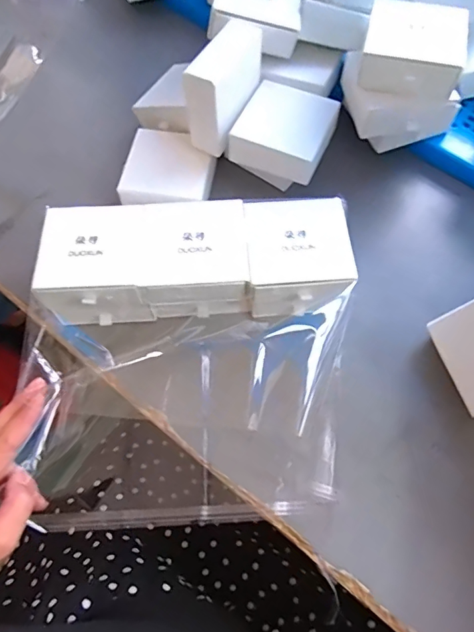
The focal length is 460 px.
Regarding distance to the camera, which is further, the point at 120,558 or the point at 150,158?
the point at 150,158

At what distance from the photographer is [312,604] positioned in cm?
49.2

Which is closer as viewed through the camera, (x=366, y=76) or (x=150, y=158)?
(x=366, y=76)

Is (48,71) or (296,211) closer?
(296,211)

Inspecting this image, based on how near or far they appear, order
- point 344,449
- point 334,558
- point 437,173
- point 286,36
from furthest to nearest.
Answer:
point 437,173
point 286,36
point 344,449
point 334,558

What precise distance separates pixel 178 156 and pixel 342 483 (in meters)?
0.376

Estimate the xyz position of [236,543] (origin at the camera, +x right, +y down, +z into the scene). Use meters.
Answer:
(-0.001, 0.271, 0.552)

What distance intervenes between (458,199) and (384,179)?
0.087 meters

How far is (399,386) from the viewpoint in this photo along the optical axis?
42.7 cm

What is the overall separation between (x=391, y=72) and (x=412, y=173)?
5.37 inches

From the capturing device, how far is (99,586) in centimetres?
41.4

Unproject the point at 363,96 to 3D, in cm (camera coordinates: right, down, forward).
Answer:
(12.7, -22.1, 46.6)

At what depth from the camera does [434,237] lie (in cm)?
54.5

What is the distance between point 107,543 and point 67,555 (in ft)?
0.137

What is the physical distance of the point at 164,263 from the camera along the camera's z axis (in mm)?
408

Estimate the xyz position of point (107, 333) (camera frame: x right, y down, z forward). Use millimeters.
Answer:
(-128, 17, 459)

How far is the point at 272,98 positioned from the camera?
501mm

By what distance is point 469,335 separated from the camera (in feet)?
1.351

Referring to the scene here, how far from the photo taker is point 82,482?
23.09 inches

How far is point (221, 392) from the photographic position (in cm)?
45.2

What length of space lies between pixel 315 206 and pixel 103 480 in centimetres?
41.7

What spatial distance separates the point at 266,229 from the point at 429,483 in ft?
0.858

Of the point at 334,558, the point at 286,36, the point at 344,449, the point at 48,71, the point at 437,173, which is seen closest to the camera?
the point at 334,558
